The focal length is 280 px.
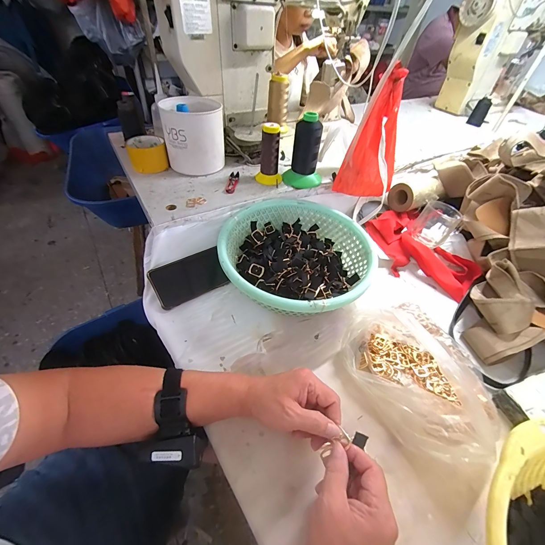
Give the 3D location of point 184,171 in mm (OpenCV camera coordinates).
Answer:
(-203, -232, 635)

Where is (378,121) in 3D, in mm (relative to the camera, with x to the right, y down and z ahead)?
(190, -270, 493)

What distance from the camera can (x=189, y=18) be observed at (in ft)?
1.748

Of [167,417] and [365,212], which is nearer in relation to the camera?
[167,417]

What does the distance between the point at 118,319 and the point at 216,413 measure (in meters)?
1.001

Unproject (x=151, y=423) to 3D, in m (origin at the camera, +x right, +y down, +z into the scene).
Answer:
(-0.141, 0.177, 0.321)

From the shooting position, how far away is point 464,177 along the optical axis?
0.667 metres

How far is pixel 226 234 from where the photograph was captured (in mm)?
487

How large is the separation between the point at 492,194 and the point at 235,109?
0.607 m

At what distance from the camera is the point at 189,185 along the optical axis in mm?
602

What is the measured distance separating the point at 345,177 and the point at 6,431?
0.614 meters

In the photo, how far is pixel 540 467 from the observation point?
288 mm

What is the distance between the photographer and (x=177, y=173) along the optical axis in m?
0.639

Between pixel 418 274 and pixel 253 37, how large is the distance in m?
0.602

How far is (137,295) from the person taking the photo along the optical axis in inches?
57.14

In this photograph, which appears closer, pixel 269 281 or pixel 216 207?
pixel 269 281

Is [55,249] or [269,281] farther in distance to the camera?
[55,249]

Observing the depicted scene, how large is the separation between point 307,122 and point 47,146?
2333 mm

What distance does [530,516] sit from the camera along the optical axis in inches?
10.99

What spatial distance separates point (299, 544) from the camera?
0.280 m

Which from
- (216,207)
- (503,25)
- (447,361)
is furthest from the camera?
(503,25)

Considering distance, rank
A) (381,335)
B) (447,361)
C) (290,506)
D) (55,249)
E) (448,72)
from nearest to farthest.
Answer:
(290,506) → (447,361) → (381,335) → (448,72) → (55,249)

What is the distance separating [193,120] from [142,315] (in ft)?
2.850
